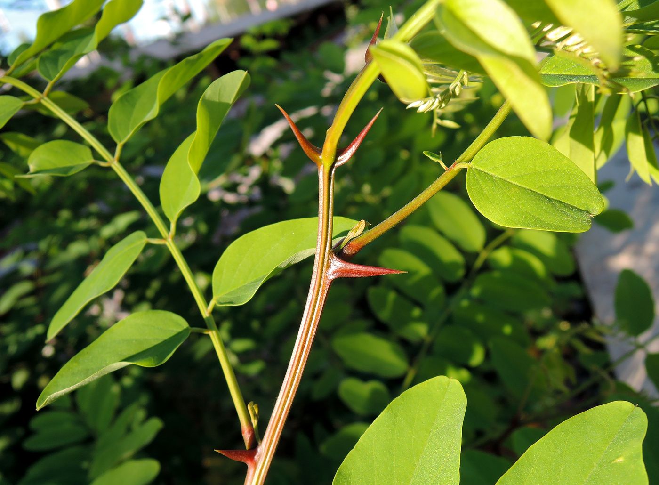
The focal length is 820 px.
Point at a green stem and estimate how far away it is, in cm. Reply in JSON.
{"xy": [431, 186], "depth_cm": 17.3}
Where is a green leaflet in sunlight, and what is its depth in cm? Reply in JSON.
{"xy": [198, 144], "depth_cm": 19.9}
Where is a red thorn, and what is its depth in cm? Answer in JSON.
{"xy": [355, 270], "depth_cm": 17.2}
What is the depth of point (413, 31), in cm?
14.2
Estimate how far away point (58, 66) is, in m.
0.25
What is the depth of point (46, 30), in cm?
24.2
